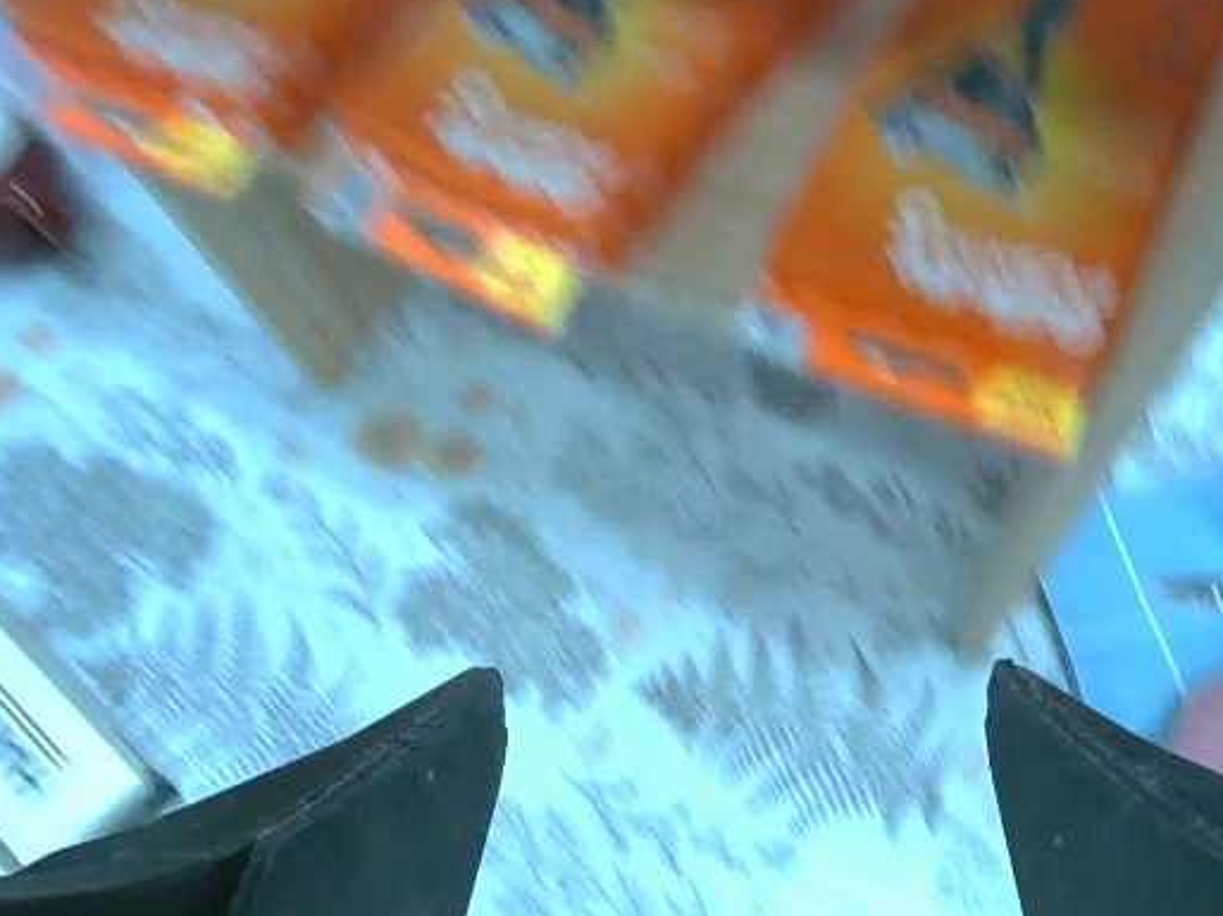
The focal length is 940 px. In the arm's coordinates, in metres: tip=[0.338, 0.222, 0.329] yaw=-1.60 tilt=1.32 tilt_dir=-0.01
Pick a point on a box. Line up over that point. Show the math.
Box: pixel (528, 127)
Spot straight below the gripper: (783, 898)
Error right in the image ~ -0.072 m
Error up in the image ~ 0.197 m
Image right, in the arm's axes = (cos(yaw), sin(yaw)) = (cos(-1.60), sin(-1.60)) = (-0.029, -1.000)
Image up, in the arm's axes = (-sin(yaw), cos(yaw)) = (1.000, -0.029)
Move = error right * image right + error up * image up = -0.072 * (-0.029, -1.000) + 0.197 * (1.000, -0.029) = (0.199, 0.066) m
Goal = tip + move = (0.338, 0.222) + (0.199, 0.066) = (0.537, 0.288) m
Length of the move = sqrt(0.199**2 + 0.066**2) = 0.210 m
Lined up before moving (within 0.02 m)? 0.210 >= 0.02, so no
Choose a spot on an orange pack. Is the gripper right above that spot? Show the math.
Orange pack: pixel (961, 244)
Spot straight below the gripper: (783, 898)
Error right in the image ~ 0.056 m
Error up in the image ~ 0.148 m
Image right, in the arm's axes = (cos(yaw), sin(yaw)) = (cos(-1.60), sin(-1.60)) = (-0.029, -1.000)
Image up, in the arm's axes = (-sin(yaw), cos(yaw)) = (1.000, -0.029)
Move = error right * image right + error up * image up = 0.056 * (-0.029, -1.000) + 0.148 * (1.000, -0.029) = (0.146, -0.060) m
Goal = tip + move = (0.338, 0.222) + (0.146, -0.060) = (0.484, 0.162) m
Length of the move = sqrt(0.146**2 + (-0.060)**2) = 0.158 m
Lined up (within 0.02 m)? 0.158 >= 0.02, so no
